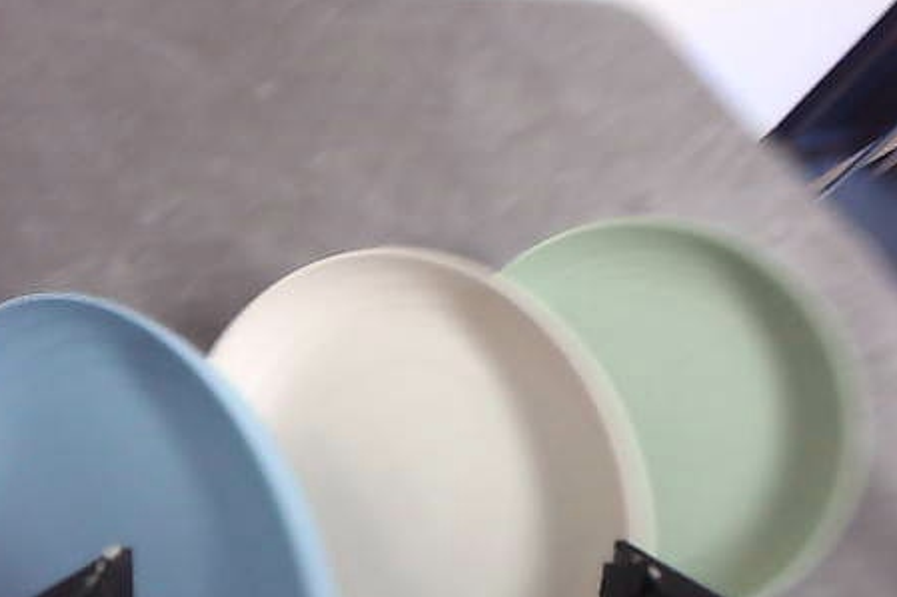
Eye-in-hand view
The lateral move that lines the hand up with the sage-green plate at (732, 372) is 17.8 centimeters to the right.
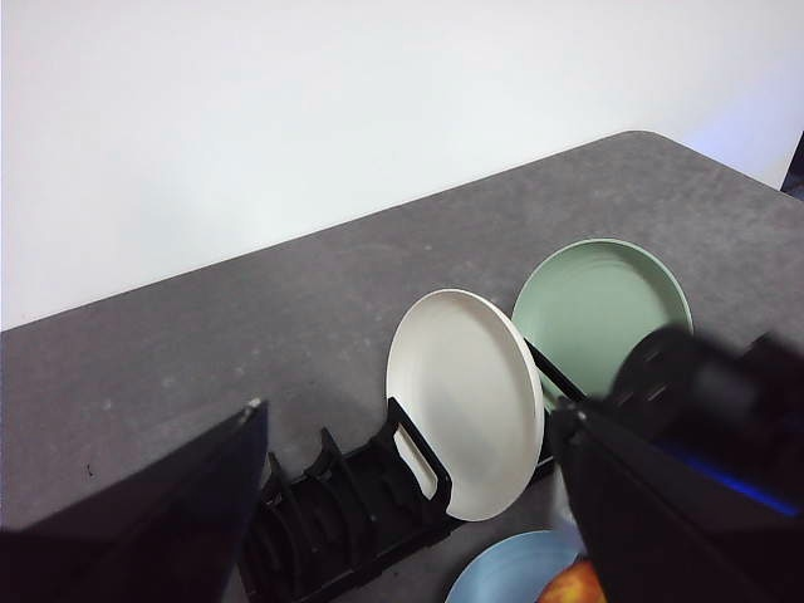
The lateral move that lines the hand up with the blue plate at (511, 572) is 8.6 centimeters to the right.
